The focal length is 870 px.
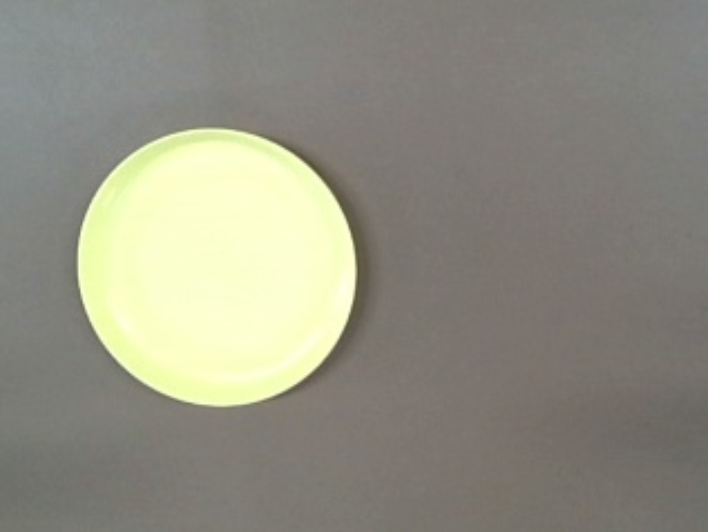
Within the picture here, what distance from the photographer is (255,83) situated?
564 mm

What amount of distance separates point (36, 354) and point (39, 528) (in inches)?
5.02

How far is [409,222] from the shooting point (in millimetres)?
568

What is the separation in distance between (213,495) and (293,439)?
0.233 ft

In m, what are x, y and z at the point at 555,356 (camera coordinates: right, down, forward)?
(0.134, 0.060, 0.573)

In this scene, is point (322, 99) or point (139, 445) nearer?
point (322, 99)

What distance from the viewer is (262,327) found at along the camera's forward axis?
58.1 centimetres

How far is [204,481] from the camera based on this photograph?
0.607 m

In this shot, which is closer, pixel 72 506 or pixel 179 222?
pixel 179 222

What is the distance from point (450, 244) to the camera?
1.864ft

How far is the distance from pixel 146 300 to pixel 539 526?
1.011ft

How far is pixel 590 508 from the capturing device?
1.920 ft

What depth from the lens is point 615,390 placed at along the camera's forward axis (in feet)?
1.878

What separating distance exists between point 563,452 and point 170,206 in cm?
31.0

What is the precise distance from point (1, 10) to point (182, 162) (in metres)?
0.157

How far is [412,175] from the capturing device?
56.4 cm

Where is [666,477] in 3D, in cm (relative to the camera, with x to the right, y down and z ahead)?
(21.1, 14.3, 57.8)

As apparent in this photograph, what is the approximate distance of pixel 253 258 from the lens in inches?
22.61

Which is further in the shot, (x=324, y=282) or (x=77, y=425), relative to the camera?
(x=77, y=425)

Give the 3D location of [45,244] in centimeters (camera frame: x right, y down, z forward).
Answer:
(-20.9, -1.5, 59.2)

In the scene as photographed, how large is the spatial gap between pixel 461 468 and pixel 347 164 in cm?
22.0
